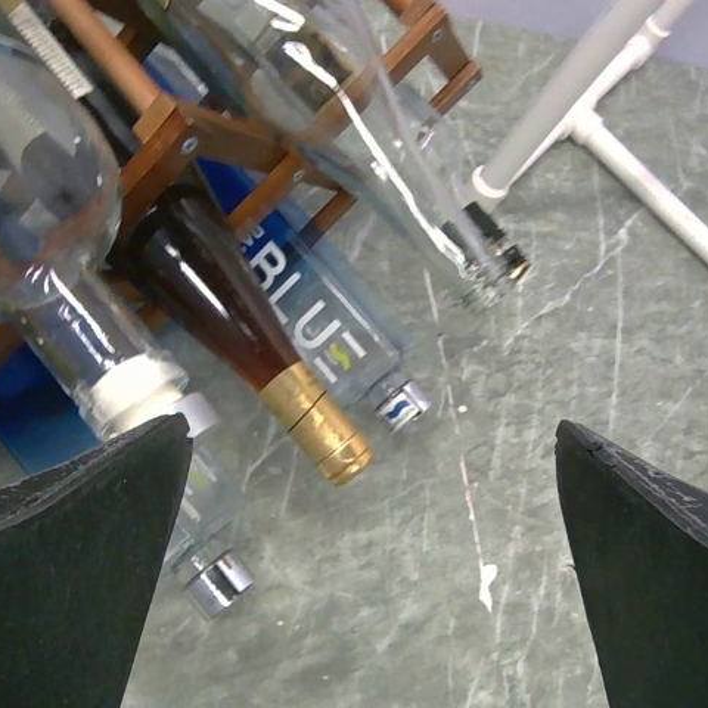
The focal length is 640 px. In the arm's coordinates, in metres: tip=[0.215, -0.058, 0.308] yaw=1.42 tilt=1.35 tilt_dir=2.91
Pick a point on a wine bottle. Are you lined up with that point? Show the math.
Wine bottle: pixel (179, 258)
Going straight down, the gripper lands at: (242, 558)
Offset right in the image ≈ -0.055 m
Offset up in the image ≈ 0.127 m
Image right, in the arm's axes = (cos(yaw), sin(yaw)) = (cos(1.42), sin(1.42)) = (0.150, 0.989)
Image up, in the arm's axes = (-sin(yaw), cos(yaw)) = (-0.989, 0.150)
Move = offset right × image right + offset up × image up = -0.055 × (0.150, 0.989) + 0.127 × (-0.989, 0.150) = (-0.134, -0.035) m
New position = tip + move = (0.215, -0.058) + (-0.134, -0.035) = (0.081, -0.093) m
Length of the move = √((-0.134)² + (-0.035)²) = 0.138 m
Lined up (within 0.02 m)? 0.138 ≥ 0.02, so no
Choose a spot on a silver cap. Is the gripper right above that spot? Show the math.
Silver cap: pixel (221, 581)
Going straight down, the gripper lands at: (242, 558)
Offset right in the image ≈ -0.009 m
Offset up in the image ≈ -0.013 m
Image right, in the arm's axes = (cos(yaw), sin(yaw)) = (cos(1.42), sin(1.42)) = (0.150, 0.989)
Image up, in the arm's axes = (-sin(yaw), cos(yaw)) = (-0.989, 0.150)
Move = offset right × image right + offset up × image up = -0.009 × (0.150, 0.989) + (-0.013) × (-0.989, 0.150) = (0.012, -0.011) m
New position = tip + move = (0.215, -0.058) + (0.012, -0.011) = (0.227, -0.069) m
Length of the move = √(0.012² + (-0.011)²) = 0.016 m
Lined up (within 0.02 m)? 0.016 < 0.02, so yes
